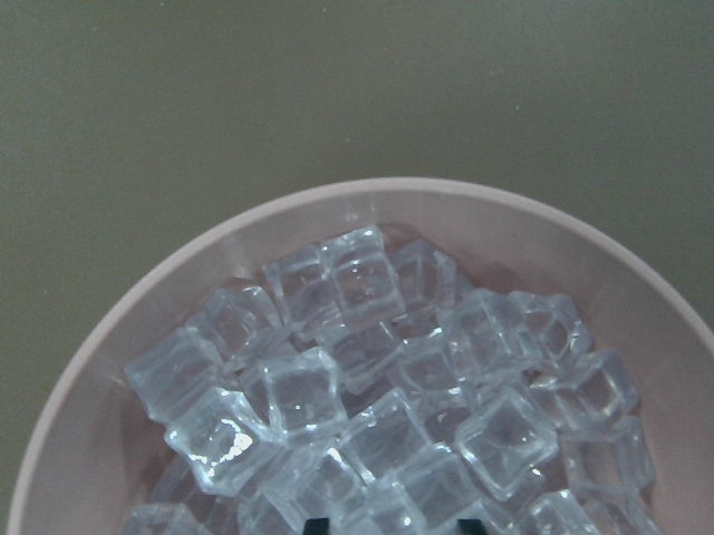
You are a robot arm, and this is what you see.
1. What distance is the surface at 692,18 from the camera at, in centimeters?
roughly 24.3 cm
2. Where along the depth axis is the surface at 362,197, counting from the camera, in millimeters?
roughly 137 mm
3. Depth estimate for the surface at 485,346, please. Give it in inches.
roughly 6.5 in
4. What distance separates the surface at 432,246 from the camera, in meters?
roughly 0.161 m
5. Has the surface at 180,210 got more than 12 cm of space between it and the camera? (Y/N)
Y
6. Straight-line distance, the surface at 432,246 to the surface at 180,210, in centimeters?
roughly 12.5 cm
